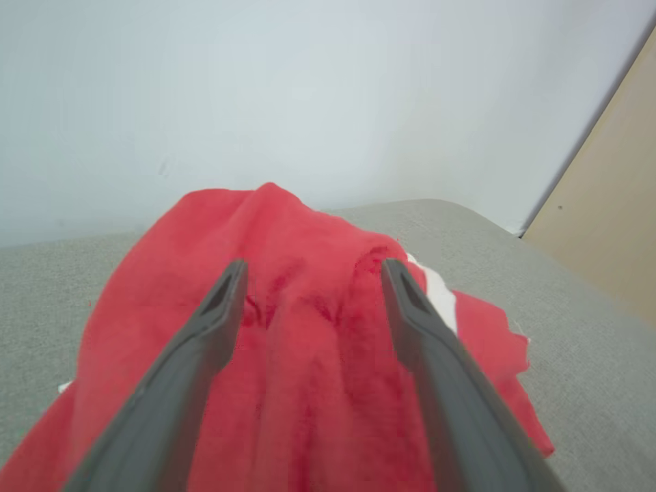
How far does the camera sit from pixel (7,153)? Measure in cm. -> 32.2
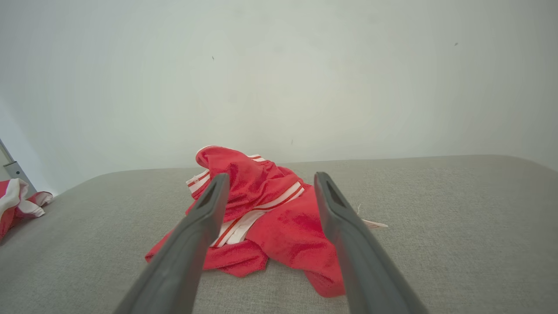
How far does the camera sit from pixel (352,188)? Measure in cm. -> 33.4
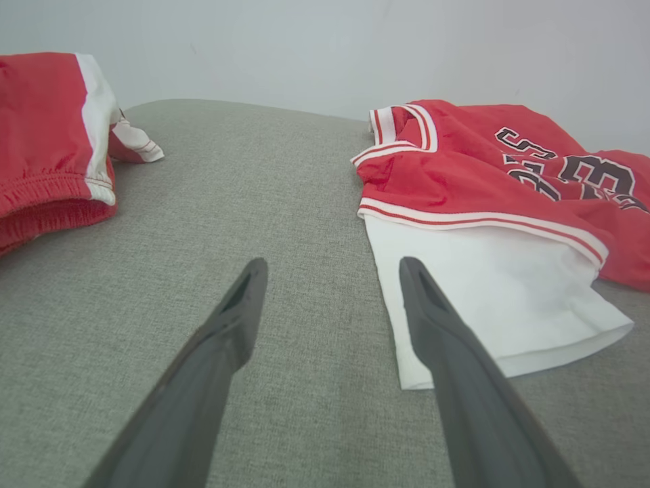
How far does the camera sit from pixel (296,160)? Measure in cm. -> 30.2
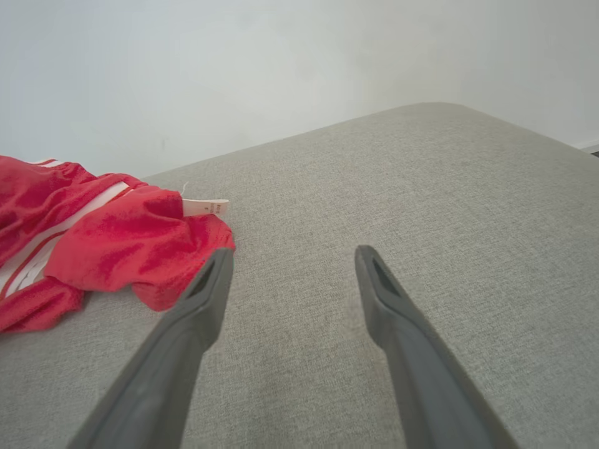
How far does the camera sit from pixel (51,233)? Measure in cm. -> 22.7
